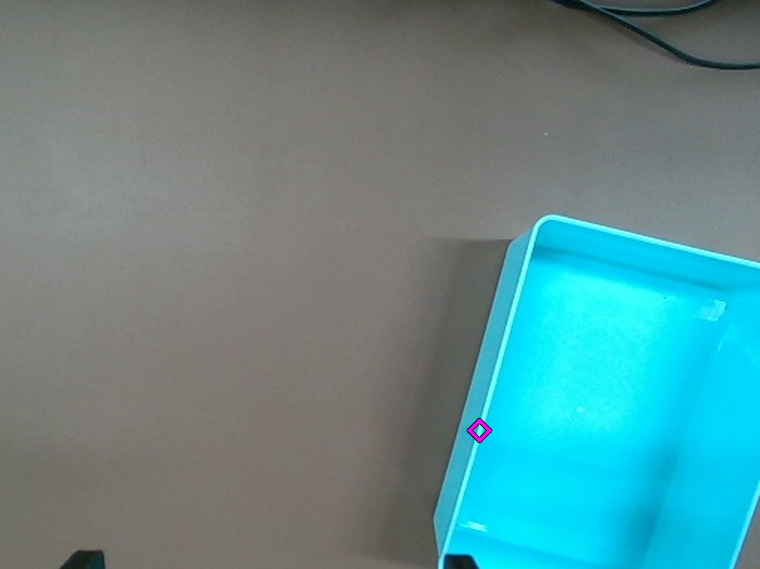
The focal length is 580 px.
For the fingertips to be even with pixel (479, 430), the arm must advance 31 centimeters.
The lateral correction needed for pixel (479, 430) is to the right.
